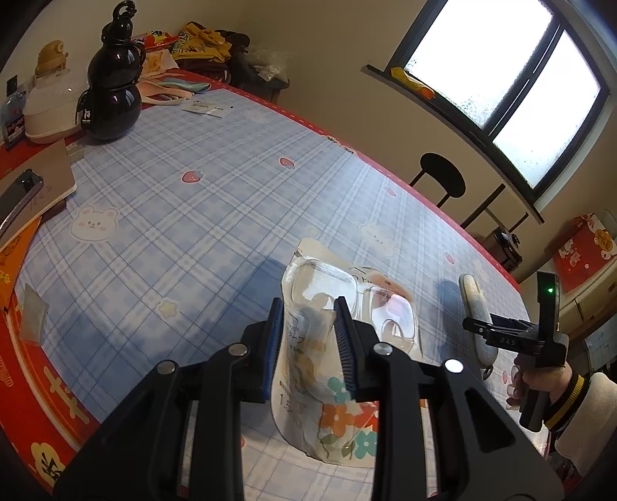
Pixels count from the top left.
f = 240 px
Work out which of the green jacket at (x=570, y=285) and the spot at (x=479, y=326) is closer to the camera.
not in view

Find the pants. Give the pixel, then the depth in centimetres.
pants not visible

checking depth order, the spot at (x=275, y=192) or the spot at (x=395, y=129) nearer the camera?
the spot at (x=275, y=192)

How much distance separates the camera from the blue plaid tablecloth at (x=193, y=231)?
22.9 cm

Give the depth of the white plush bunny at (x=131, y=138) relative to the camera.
not visible

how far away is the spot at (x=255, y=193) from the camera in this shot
30.2 cm

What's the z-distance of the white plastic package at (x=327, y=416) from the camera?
9.9 cm

